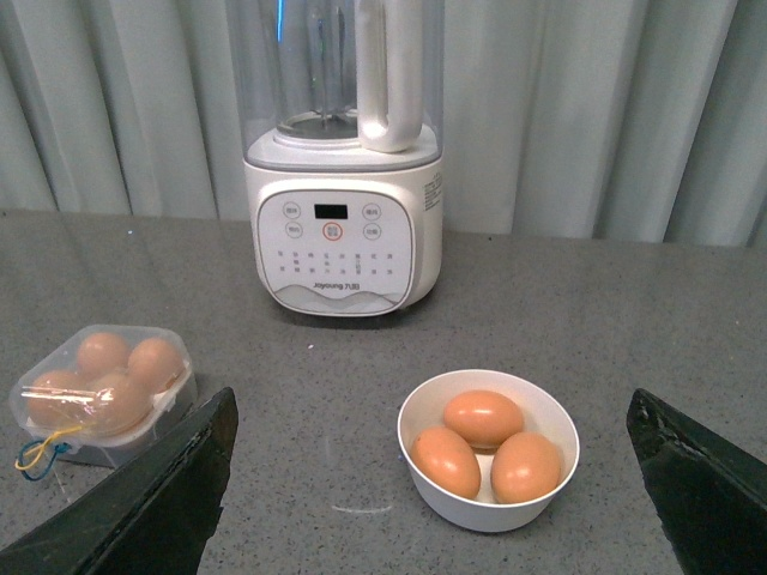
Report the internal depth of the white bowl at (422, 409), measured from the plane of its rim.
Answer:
3.8 cm
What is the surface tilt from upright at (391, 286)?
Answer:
0 deg
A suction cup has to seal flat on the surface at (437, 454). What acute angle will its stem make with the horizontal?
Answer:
75 deg
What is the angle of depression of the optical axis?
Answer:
30 deg
